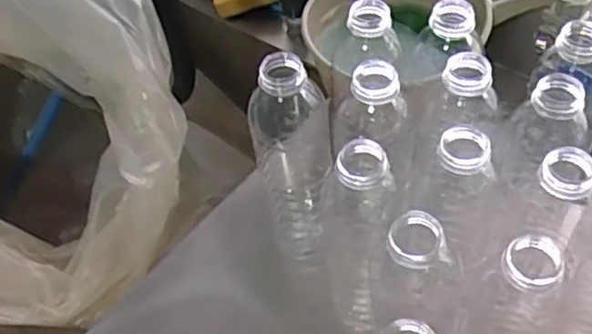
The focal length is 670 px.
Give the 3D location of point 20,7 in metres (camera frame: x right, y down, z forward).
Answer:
(-0.293, -0.169, 0.738)

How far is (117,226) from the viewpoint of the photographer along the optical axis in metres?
0.673

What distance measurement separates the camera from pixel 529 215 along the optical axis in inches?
19.63

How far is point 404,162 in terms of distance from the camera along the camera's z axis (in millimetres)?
513

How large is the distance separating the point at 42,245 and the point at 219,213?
0.239 meters

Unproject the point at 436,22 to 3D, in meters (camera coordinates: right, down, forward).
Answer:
(0.105, -0.108, 0.498)

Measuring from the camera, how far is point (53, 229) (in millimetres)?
1011

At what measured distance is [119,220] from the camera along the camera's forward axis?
2.208ft

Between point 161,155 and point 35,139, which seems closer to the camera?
point 161,155

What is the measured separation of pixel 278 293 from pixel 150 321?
0.367ft

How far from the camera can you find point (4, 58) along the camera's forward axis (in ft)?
3.017

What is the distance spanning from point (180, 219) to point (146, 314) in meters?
0.195

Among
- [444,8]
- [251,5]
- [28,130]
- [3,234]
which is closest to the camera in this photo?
[444,8]

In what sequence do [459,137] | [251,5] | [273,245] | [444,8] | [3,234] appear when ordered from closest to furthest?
[459,137] < [444,8] < [273,245] < [3,234] < [251,5]

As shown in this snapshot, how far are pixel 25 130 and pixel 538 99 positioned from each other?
0.788 meters

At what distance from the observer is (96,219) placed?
0.680 metres

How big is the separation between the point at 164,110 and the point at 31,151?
0.440 metres

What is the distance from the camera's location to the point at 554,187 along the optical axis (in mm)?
399

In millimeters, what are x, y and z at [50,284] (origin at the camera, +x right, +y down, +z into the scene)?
(-231, 110, 648)

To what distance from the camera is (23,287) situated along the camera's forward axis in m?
0.642

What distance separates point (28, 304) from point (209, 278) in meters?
0.180

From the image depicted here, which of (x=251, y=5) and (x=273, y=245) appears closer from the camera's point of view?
(x=273, y=245)

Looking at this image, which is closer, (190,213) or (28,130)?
(190,213)
